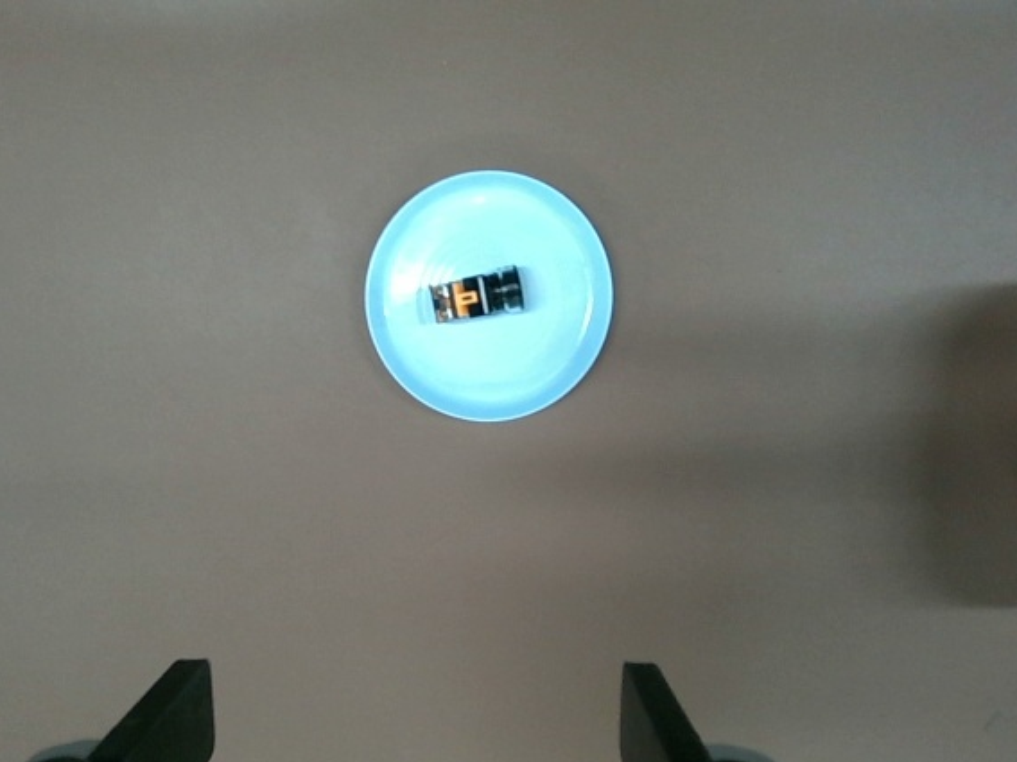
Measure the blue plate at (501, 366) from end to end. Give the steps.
Real span ≈ 18.6 cm
Endpoints: (489, 171), (489, 420)
Apparent span = 420 − 171 = 249 px
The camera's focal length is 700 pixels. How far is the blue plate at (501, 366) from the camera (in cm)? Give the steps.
Depth = focal length × real span ÷ apparent span = 700 × 18.6 ÷ 249 = 52.3 cm
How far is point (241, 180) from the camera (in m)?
0.54
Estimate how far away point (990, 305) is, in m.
0.52
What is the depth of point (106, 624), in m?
0.62
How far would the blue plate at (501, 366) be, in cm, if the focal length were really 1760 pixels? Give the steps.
Depth = focal length × real span ÷ apparent span = 1760 × 18.6 ÷ 249 = 131.5 cm
